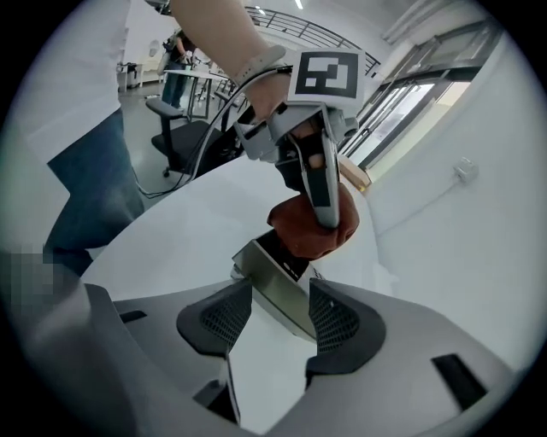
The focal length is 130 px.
Question: The spot at pixel x=244, y=160 vs the spot at pixel x=257, y=136, which is nearer the lens?
Answer: the spot at pixel x=257, y=136

Question: which is deeper the spot at pixel x=211, y=243 or the spot at pixel x=346, y=145
Answer: the spot at pixel x=346, y=145

Question: what is distance between the spot at pixel x=205, y=204 and the spot at pixel x=346, y=145
Use centimetres. Roughly is fine. Say it as you would aloud.
Answer: two hundred eighty-five centimetres

Question: Tell me by how much the spot at pixel x=205, y=204 is farther from the camera than the spot at pixel x=344, y=128. Use centimetres. Roughly is fine. Say it as you would aloud.
Answer: ten centimetres

